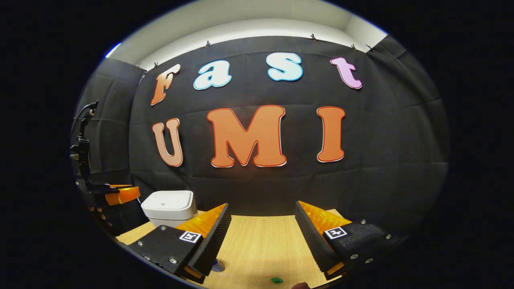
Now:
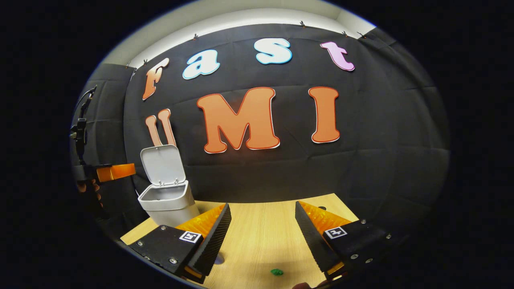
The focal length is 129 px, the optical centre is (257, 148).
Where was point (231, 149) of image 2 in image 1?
[238, 165]
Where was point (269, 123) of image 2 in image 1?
[277, 142]
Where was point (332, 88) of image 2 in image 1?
[340, 108]
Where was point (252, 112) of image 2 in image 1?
[262, 130]
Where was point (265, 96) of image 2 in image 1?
[275, 114]
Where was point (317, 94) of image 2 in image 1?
[325, 114]
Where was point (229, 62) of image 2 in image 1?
[241, 75]
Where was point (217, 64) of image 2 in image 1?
[229, 77]
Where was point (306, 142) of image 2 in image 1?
[312, 161]
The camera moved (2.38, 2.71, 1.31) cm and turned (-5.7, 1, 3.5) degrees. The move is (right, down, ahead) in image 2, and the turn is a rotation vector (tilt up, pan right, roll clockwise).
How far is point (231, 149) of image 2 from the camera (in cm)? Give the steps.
In image 1: (238, 165)
Lens distortion: small
Without the rotation = (238, 165) rotated by (5.7, -1, -3.5) degrees = (237, 153)
Shift in x = 237 - 231 = 6 px, too small to triangulate
Estimated depth ~ 57.9 cm
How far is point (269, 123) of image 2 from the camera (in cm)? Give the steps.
In image 1: (277, 142)
Lens distortion: small
Without the rotation = (277, 142) rotated by (5.7, -1, -3.5) degrees = (274, 128)
Shift in x = 274 - 269 = 5 px, too small to triangulate
Estimated depth ~ 55.1 cm
